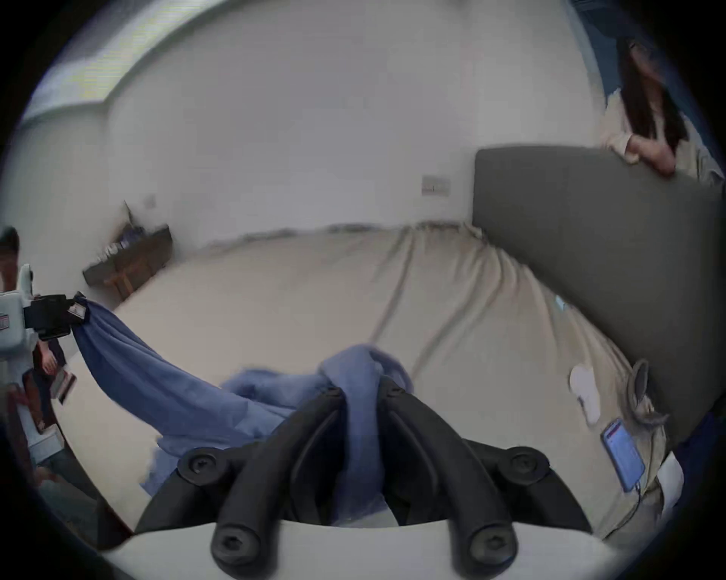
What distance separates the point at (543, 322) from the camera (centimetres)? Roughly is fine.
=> 44 centimetres
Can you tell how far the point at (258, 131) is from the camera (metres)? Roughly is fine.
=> 0.96 metres
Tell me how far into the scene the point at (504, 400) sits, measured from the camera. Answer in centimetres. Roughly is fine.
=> 30 centimetres
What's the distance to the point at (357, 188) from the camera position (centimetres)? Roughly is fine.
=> 118 centimetres
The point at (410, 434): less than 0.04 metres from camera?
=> No
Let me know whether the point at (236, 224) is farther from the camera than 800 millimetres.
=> Yes
